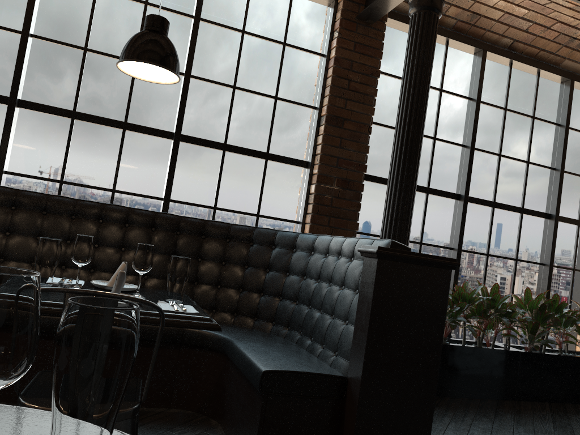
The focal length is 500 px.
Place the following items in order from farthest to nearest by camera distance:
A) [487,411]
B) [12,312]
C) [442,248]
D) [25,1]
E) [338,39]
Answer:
[442,248]
[338,39]
[487,411]
[25,1]
[12,312]

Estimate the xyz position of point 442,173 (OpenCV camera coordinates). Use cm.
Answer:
(156, -45, 512)

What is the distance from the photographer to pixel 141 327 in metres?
3.02

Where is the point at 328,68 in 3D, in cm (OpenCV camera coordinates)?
(35, -137, 462)

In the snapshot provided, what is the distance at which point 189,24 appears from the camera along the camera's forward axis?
4.28m

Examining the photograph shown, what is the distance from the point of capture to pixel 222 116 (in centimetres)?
437

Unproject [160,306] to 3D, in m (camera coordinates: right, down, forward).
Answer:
(-0.54, 0.37, 2.10)

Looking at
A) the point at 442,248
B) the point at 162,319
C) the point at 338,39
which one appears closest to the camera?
the point at 162,319

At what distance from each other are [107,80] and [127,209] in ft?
3.93

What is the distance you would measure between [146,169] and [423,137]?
8.91ft

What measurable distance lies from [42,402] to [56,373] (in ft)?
3.97

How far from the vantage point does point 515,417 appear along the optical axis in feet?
13.4

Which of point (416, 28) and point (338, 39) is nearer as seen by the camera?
point (416, 28)

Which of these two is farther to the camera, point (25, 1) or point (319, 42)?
point (319, 42)

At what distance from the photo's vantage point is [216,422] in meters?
2.97

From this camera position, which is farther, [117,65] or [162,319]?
[117,65]

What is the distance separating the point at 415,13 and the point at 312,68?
50.8 inches

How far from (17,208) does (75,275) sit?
58 cm

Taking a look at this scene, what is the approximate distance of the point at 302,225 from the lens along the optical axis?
178 inches

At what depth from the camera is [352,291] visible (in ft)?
9.03

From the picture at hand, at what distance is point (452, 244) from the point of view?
16.9 feet

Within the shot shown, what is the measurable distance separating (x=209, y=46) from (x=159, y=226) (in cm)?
172

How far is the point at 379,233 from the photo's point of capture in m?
4.87
